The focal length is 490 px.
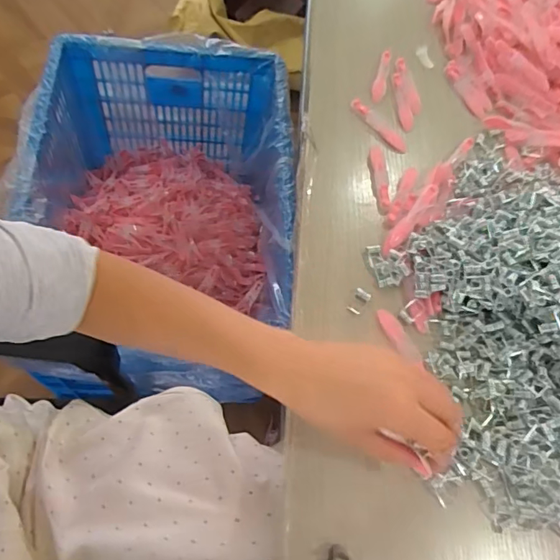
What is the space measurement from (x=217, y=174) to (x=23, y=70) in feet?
2.564

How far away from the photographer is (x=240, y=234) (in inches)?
42.52

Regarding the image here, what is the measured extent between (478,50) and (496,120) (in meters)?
0.105

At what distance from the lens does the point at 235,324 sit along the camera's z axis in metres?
0.352

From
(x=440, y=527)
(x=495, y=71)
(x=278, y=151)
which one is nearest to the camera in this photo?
(x=440, y=527)

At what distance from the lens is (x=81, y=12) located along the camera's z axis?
1848 millimetres

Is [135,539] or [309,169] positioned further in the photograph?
[309,169]

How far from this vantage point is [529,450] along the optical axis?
38.7 centimetres

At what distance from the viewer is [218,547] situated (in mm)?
388

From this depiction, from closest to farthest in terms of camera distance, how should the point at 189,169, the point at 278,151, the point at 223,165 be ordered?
the point at 278,151 → the point at 189,169 → the point at 223,165

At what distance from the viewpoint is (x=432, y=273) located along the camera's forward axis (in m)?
0.442

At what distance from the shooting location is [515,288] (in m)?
0.420

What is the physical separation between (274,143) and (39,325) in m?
0.735

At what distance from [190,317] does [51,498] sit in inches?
8.86

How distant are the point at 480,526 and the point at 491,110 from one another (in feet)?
1.450

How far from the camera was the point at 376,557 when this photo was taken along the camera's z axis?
1.173 ft

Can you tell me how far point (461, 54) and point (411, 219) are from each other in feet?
0.898

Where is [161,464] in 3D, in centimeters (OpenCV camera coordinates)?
(-10.6, 16.5, 43.5)

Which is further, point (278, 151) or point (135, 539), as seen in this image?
point (278, 151)

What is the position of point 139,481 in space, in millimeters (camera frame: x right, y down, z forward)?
(-122, 175, 421)

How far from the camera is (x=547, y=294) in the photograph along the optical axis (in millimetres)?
404

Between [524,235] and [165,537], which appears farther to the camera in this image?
[524,235]

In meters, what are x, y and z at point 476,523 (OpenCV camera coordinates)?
(0.150, 0.186, 0.380)
